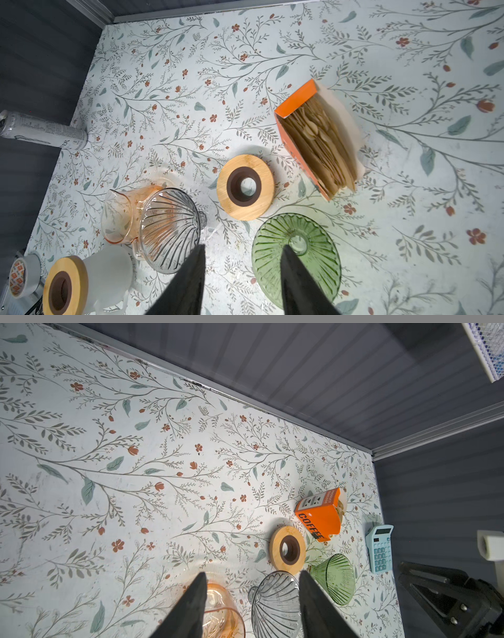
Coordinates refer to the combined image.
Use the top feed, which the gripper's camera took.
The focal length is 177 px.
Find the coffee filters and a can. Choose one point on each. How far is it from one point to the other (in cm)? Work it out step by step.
Coffee filters: pixel (319, 142), depth ≈ 19.2 cm
Can: pixel (40, 131), depth ≈ 41.3 cm
Offset across the image ≈ 55.7 cm
Depth offset = 41.3 - 19.2 = 22.1 cm
Straight-line distance = √(offset across the image² + depth offset²) = √(55.7² + 22.1²) = 59.9 cm
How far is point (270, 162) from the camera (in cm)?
30.5
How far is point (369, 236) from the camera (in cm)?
23.9
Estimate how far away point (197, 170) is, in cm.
35.6
